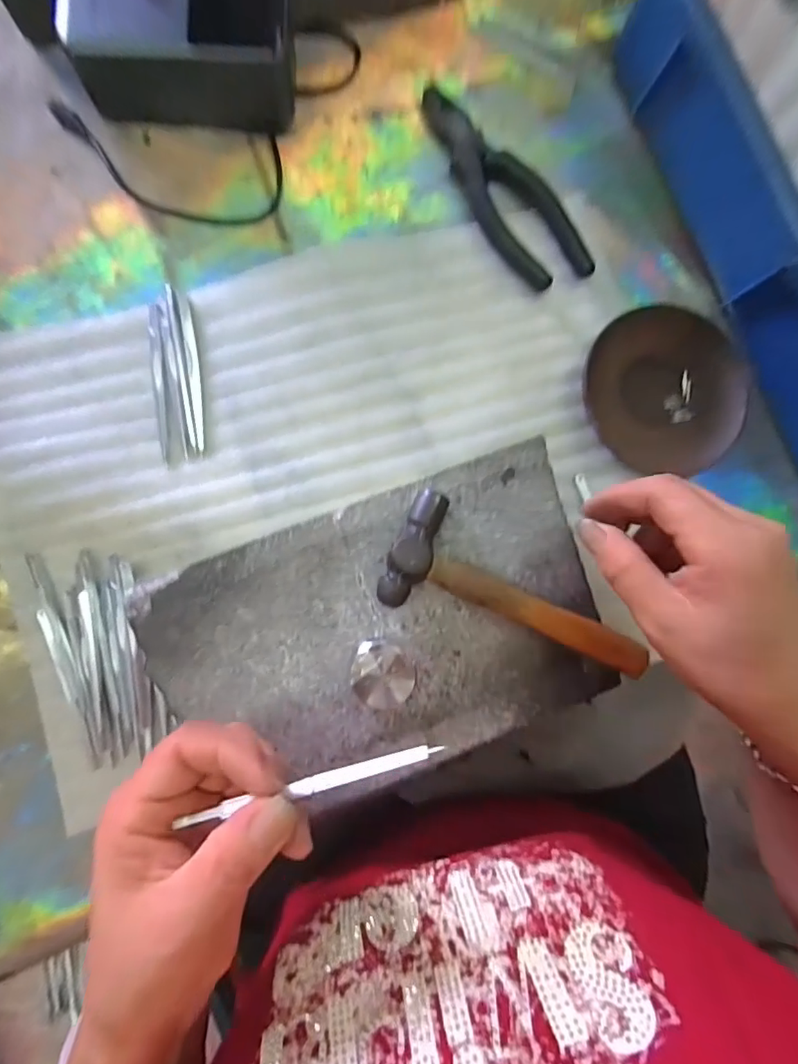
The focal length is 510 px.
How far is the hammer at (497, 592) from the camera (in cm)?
27.7
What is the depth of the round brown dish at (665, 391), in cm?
35.3
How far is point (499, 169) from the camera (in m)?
0.343
